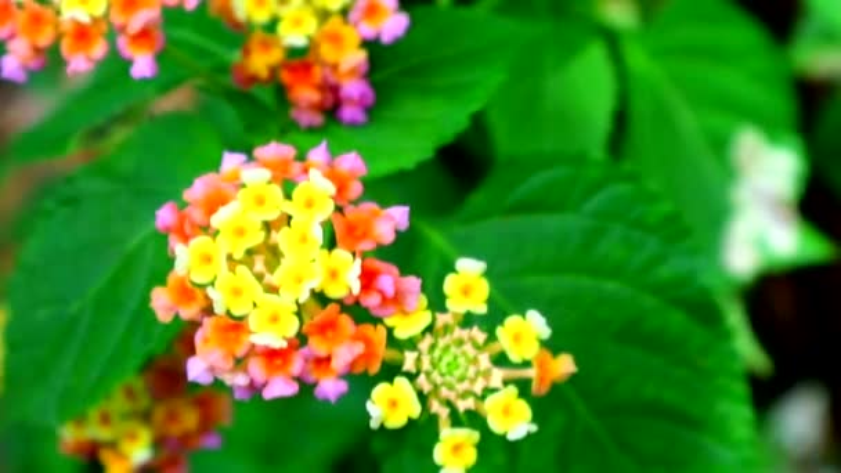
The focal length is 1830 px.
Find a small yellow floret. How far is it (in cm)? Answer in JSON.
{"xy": [393, 404], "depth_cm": 21.5}
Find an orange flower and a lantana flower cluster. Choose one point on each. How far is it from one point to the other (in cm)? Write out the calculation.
Orange flower: pixel (368, 226), depth ≈ 21.9 cm
Lantana flower cluster: pixel (282, 273), depth ≈ 21.4 cm
Difference across the image ≈ 1.1 cm
Depth difference = 21.9 - 21.4 = 0.5 cm
Distance = √(difference across the image² + depth difference²) = √(1.1² + 0.5²) = 1.2 cm
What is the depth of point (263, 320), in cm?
21.3
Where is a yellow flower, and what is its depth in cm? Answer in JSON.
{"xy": [237, 228], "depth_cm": 21.6}
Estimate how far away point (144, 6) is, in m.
0.233
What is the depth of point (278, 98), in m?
0.258
